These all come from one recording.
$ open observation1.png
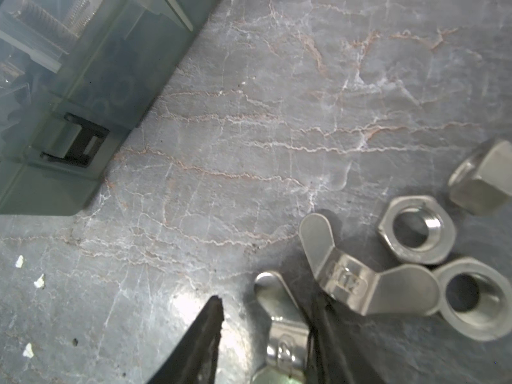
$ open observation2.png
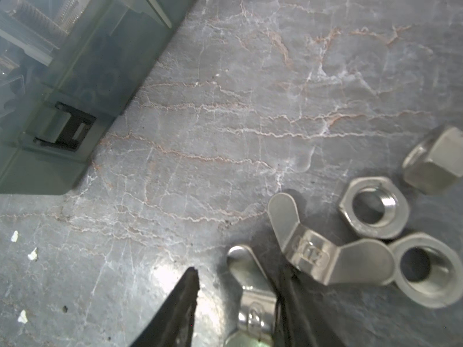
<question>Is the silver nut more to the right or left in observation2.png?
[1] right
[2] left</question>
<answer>[1]</answer>
